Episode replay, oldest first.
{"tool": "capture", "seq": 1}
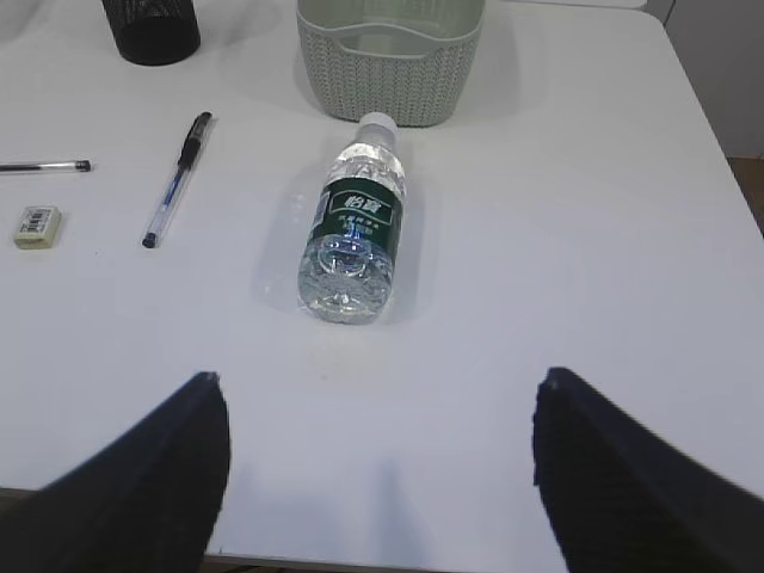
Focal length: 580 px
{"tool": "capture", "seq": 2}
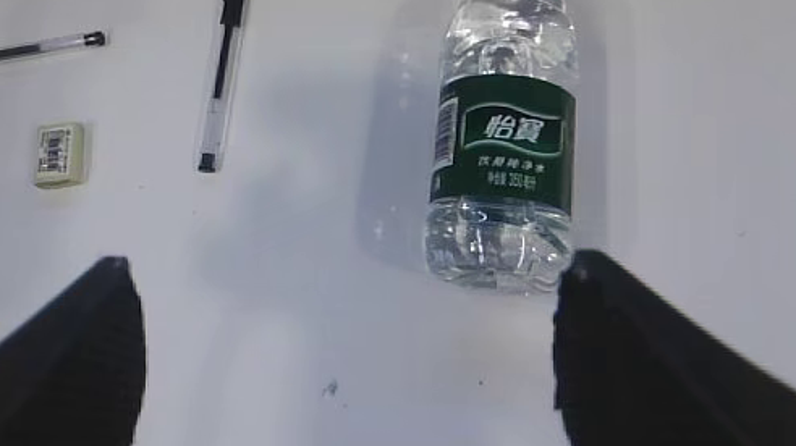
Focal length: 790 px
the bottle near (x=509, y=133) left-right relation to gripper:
right
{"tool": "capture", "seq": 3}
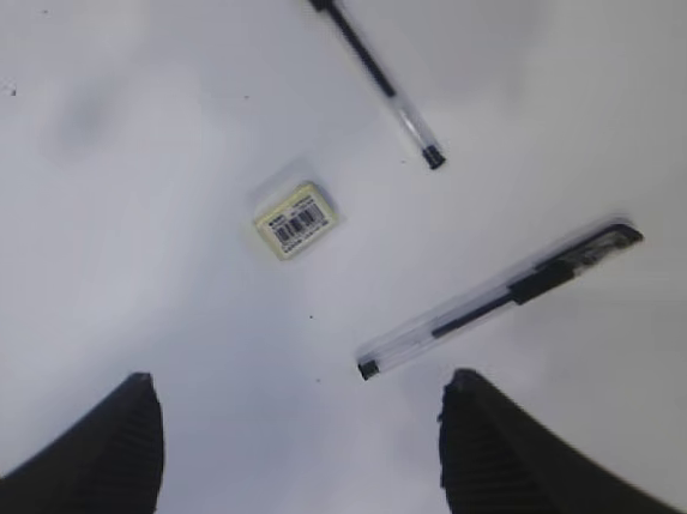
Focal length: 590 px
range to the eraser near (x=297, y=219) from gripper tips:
14.2 centimeters
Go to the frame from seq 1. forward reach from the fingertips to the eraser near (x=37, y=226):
29.8 centimeters
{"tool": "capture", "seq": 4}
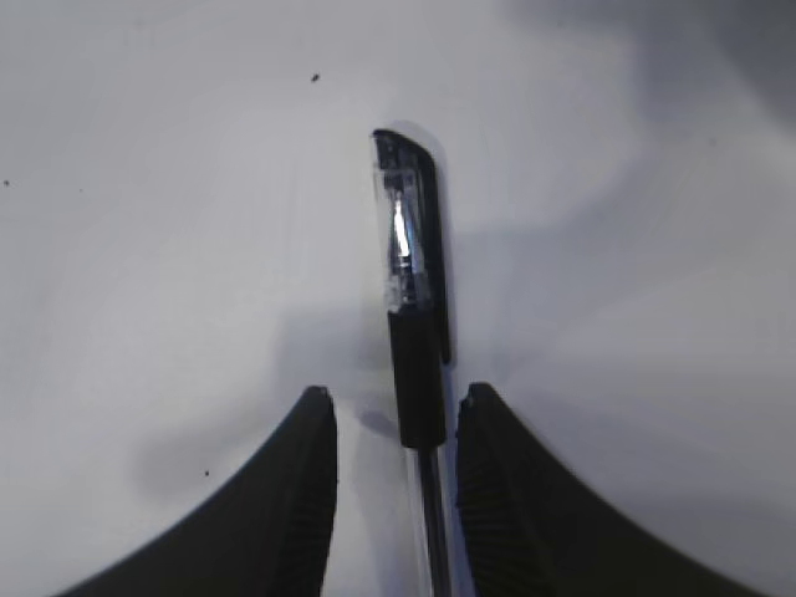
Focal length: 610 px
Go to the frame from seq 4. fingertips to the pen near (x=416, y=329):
1.8 centimeters
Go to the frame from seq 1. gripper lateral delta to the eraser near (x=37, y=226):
left: 23.5 centimeters
